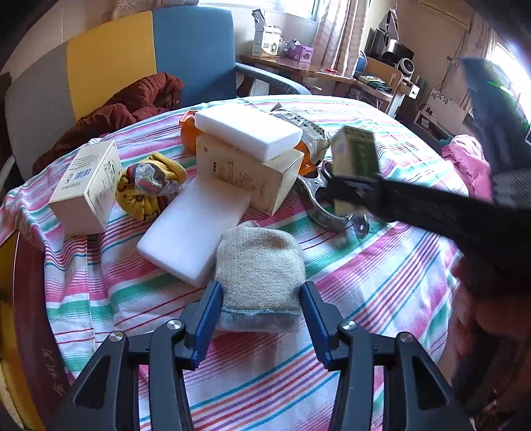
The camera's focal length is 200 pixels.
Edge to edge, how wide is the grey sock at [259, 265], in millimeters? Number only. 57
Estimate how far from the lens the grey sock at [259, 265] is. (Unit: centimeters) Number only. 12.4
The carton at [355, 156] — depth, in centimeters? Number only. 14.1
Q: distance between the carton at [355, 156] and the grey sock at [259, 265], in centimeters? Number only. 11.1
